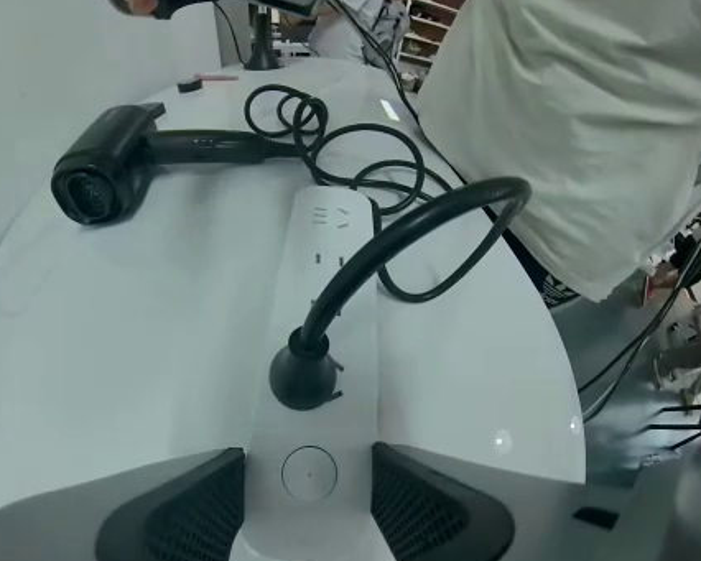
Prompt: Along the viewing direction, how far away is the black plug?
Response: 0.094 m

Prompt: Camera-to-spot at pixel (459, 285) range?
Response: 0.190 m

